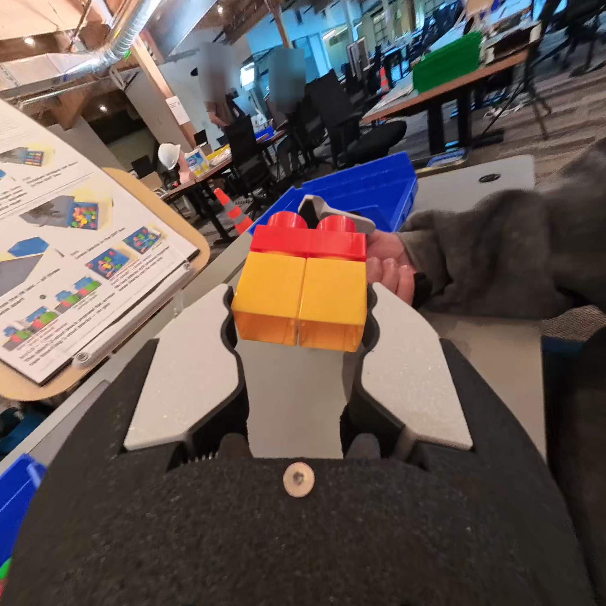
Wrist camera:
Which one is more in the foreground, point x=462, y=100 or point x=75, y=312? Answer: point x=75, y=312
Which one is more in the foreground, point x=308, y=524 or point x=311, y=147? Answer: point x=308, y=524
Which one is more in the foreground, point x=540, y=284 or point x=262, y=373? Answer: point x=540, y=284
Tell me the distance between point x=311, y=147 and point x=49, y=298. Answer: 372.1 centimetres
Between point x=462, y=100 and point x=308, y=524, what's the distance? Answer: 289.5 centimetres
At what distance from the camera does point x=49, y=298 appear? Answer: 34.7 centimetres
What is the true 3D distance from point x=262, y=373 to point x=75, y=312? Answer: 27.4 centimetres
